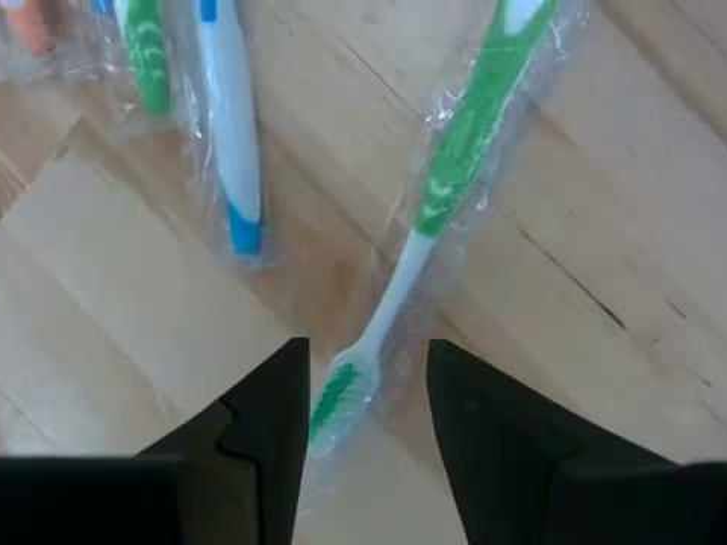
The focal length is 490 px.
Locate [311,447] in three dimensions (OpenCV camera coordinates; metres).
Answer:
(-0.015, 0.049, 0.138)

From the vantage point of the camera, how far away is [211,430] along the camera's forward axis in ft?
0.21

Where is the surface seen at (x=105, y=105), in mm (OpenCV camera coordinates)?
(-73, -47, 132)

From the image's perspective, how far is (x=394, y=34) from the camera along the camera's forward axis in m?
0.12

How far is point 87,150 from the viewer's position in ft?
0.44

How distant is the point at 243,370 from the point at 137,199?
5.8 cm

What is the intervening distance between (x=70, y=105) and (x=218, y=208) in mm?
53

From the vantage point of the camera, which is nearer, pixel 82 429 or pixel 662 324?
pixel 662 324

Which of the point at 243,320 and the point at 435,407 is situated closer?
the point at 435,407

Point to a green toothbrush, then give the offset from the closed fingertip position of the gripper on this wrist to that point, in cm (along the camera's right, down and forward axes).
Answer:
(444, 199), offset (1.8, -3.7, 1.3)

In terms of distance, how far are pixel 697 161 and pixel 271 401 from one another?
0.11 meters

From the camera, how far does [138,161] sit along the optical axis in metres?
0.13

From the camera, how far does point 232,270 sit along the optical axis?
0.447ft

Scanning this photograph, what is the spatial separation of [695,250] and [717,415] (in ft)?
0.14

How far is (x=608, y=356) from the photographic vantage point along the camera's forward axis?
5.13 inches

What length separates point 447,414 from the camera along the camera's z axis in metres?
0.09

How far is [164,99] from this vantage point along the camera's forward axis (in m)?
0.12

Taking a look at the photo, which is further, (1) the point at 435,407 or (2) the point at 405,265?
(2) the point at 405,265
